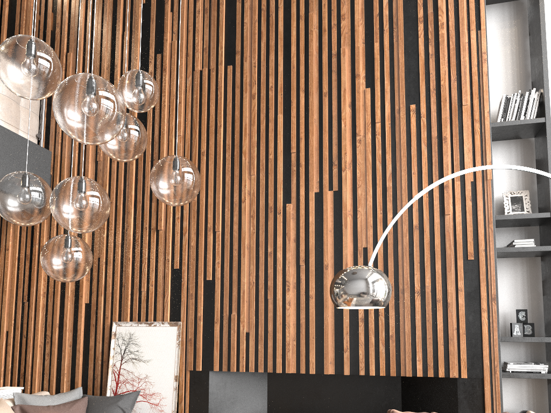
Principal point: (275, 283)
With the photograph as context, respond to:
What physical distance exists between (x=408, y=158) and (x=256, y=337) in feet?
6.74

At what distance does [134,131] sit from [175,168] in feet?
1.07

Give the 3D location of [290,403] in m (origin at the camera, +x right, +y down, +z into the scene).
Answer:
(0.15, 1.17, 4.55)

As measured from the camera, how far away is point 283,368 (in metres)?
4.15

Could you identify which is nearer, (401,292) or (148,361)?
(401,292)

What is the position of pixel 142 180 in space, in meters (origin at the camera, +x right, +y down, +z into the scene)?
(-1.32, -1.02, 4.70)

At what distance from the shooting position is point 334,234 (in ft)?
13.6

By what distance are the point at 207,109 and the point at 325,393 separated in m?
2.97

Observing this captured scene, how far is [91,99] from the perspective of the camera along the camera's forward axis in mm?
1538

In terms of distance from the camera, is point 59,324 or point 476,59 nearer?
point 476,59

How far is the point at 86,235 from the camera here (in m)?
4.76

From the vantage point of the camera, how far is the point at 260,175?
14.4 feet

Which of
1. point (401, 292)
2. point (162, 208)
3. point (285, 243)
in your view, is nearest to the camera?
point (401, 292)

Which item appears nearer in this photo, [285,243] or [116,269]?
[285,243]

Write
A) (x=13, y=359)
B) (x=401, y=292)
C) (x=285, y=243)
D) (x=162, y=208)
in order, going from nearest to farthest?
1. (x=401, y=292)
2. (x=285, y=243)
3. (x=162, y=208)
4. (x=13, y=359)

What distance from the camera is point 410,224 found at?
13.1ft

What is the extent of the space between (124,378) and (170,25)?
3551 millimetres

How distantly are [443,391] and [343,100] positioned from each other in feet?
8.79

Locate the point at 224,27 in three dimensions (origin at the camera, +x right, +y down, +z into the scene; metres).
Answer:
(-0.50, -2.51, 4.62)

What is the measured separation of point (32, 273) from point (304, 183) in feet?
9.73

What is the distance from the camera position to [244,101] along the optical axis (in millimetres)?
4472

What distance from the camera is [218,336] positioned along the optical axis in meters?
4.31

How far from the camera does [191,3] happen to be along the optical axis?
474 centimetres
